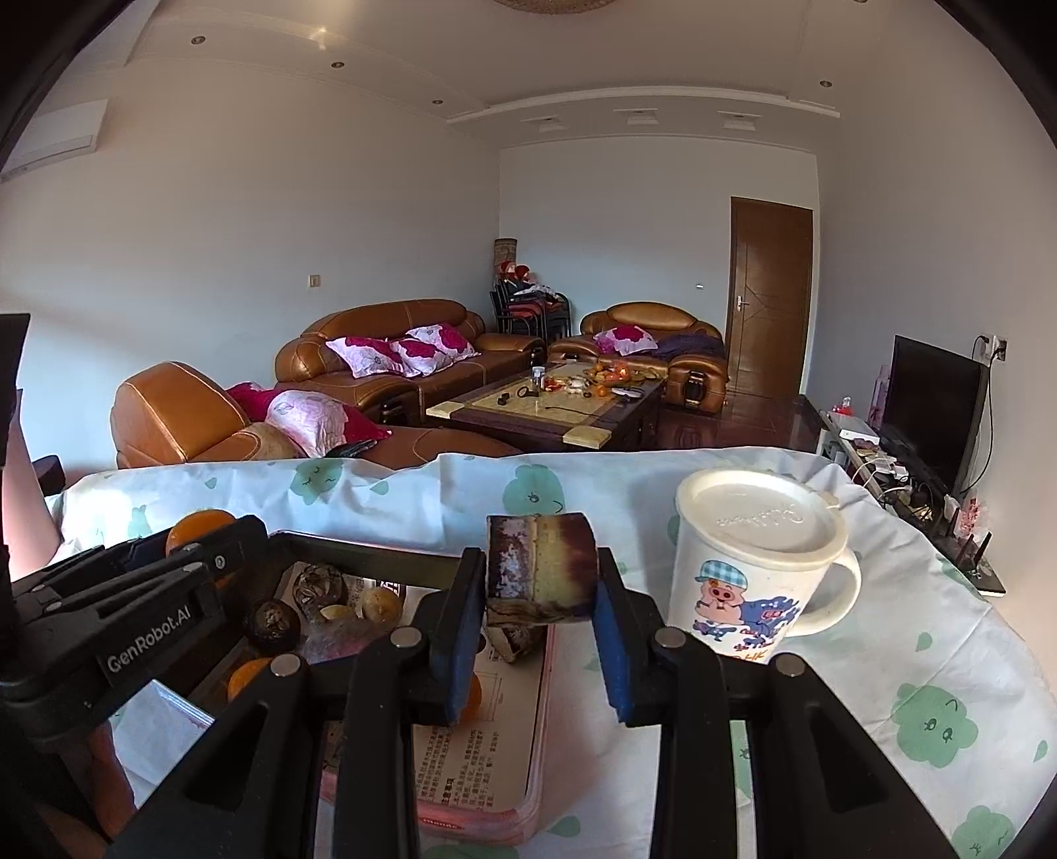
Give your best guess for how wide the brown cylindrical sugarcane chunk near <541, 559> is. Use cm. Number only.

2.9

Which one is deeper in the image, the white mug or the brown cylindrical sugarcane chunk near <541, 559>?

white mug

